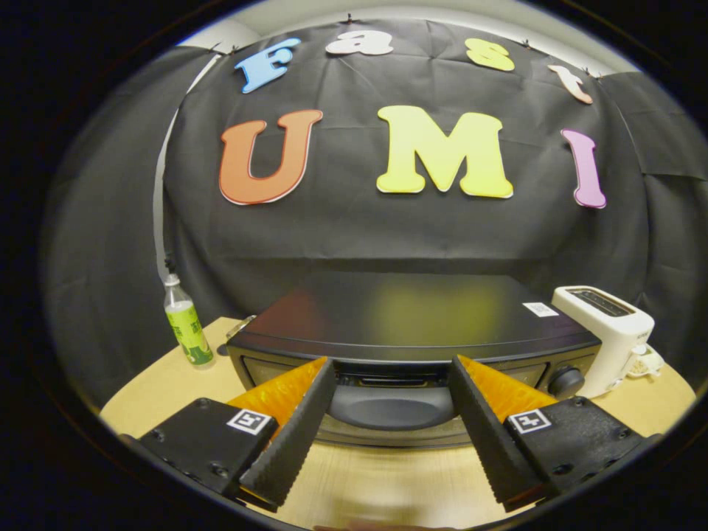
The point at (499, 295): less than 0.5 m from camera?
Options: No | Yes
Yes
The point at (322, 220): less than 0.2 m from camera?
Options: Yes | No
No
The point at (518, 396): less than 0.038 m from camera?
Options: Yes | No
No
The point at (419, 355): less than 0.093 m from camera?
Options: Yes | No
No
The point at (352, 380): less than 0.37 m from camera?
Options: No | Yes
Yes
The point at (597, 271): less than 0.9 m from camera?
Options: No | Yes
Yes
